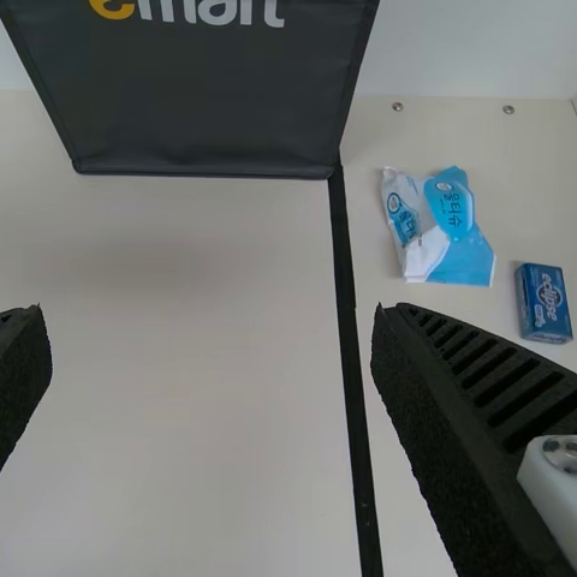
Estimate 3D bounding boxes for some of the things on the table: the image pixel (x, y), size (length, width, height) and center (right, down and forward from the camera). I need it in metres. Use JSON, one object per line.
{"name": "blue white plastic packet", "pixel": [438, 237], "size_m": [0.138, 0.085, 0.067], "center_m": [0.146, -0.068, 0.491]}
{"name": "blue gum pack", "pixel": [542, 303], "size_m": [0.079, 0.044, 0.020], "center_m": [0.249, 0.017, 0.490]}

